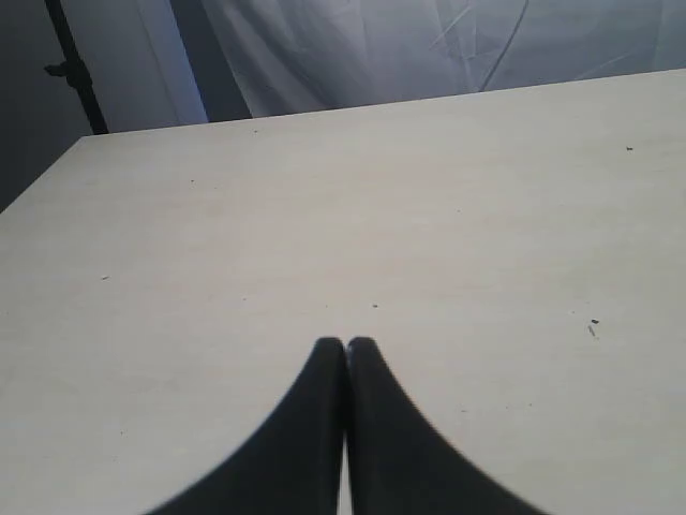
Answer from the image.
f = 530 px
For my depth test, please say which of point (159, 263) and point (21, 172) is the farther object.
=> point (21, 172)
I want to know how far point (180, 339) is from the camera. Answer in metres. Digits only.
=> 0.374
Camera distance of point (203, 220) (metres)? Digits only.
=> 0.502
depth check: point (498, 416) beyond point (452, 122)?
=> No
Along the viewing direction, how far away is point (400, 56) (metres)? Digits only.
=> 0.792
